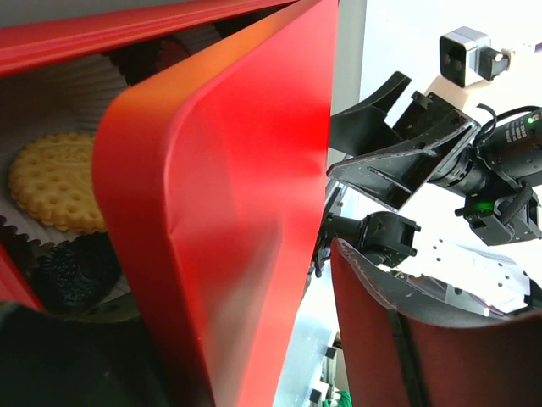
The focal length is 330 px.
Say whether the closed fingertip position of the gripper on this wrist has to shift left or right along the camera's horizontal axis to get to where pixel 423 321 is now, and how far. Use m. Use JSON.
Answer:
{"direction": "right", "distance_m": 0.024}

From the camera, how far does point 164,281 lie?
0.211ft

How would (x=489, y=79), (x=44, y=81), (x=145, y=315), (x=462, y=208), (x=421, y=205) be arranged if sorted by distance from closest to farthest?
(x=145, y=315), (x=44, y=81), (x=489, y=79), (x=462, y=208), (x=421, y=205)

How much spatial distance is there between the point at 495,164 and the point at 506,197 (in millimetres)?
54

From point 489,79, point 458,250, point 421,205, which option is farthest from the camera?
point 421,205

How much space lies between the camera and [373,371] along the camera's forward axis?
3.20 inches

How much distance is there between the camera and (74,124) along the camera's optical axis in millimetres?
151

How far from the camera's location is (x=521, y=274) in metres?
0.52

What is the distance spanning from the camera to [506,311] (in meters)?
0.51

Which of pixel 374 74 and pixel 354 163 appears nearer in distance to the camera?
pixel 354 163

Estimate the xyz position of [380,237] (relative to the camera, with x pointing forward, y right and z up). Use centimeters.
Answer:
(52.5, 16.7, -5.4)

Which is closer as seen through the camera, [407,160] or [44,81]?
[44,81]

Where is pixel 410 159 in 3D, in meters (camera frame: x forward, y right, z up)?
(0.294, 0.120, 0.039)

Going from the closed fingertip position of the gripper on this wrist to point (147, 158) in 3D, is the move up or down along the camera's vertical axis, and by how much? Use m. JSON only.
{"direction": "up", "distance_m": 0.027}

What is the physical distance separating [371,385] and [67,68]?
0.17m

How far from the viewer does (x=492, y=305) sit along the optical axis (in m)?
0.52

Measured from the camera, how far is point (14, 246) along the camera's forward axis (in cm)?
13.6

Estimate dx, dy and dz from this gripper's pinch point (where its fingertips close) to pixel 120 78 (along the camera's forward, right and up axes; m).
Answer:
(0.016, -0.079, 0.082)

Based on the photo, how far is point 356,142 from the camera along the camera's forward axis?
1.221 feet

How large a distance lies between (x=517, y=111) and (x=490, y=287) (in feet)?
0.97

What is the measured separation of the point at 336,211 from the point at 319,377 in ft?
1.69

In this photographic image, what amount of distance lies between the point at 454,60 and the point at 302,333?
526mm

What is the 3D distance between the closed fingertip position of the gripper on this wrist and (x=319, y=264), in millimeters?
470

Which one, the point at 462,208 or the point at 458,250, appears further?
the point at 458,250

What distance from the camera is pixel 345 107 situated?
614 millimetres

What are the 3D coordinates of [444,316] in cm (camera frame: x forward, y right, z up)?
(6.2, 3.2, -2.1)

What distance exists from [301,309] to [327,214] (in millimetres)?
176
